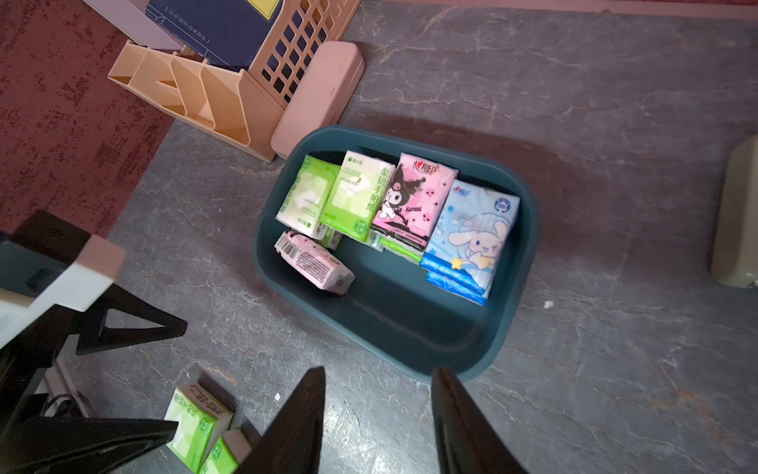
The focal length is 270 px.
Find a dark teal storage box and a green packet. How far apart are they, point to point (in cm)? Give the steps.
Dark teal storage box: pixel (417, 324), depth ≈ 25.5 cm
Green packet: pixel (361, 183), depth ≈ 25.1 cm
Offset across the image ≈ 13.6 cm
Depth offset = 25.5 − 25.1 = 0.4 cm
Distance = √(offset across the image² + depth offset²) = √(13.6² + 0.4²) = 13.6 cm
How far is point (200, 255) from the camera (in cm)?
39.1
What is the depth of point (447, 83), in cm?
31.5
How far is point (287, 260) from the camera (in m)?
0.266
